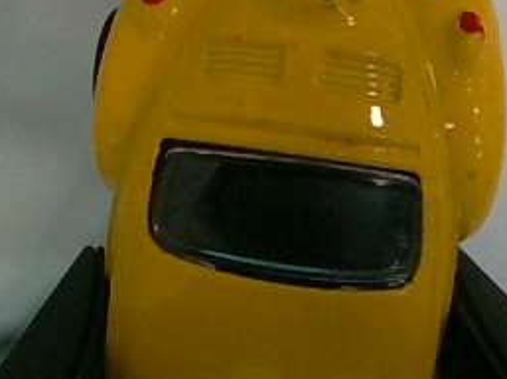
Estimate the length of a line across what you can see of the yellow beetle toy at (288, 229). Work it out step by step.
Real size ≈ 4.0 cm
Edges: (109, 229), (474, 229)
Size in the image = 474 - 109 = 365 px
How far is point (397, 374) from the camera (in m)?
0.08
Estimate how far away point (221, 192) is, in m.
0.08
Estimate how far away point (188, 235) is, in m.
0.08
